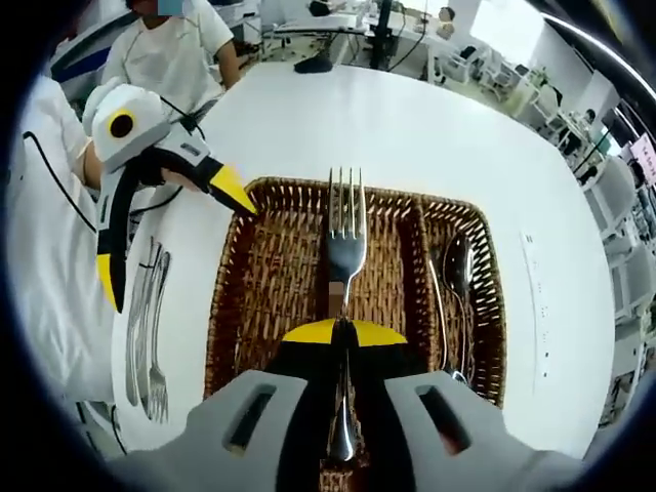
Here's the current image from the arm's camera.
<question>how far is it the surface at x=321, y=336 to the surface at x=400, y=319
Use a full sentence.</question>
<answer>The segment joining the surface at x=321, y=336 and the surface at x=400, y=319 has a length of 11.7 cm.</answer>
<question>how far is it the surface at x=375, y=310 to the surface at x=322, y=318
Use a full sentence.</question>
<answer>The segment joining the surface at x=375, y=310 and the surface at x=322, y=318 has a length of 4.8 cm.</answer>
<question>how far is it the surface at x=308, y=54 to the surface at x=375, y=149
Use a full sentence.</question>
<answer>The segment joining the surface at x=308, y=54 and the surface at x=375, y=149 has a length of 269.9 cm.</answer>
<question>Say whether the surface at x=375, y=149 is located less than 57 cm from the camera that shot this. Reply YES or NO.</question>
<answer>YES</answer>
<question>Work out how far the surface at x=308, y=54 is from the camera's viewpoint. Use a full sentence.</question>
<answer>From the viewpoint of this photo, the surface at x=308, y=54 is 196.5 cm away.</answer>
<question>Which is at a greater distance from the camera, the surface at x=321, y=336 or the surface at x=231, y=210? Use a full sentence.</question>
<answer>Depth comparison of the surface at x=321, y=336 and the surface at x=231, y=210: the farther is the surface at x=231, y=210.</answer>
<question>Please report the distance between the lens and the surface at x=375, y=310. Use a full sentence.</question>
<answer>The distance between the lens and the surface at x=375, y=310 is 18.4 cm.</answer>
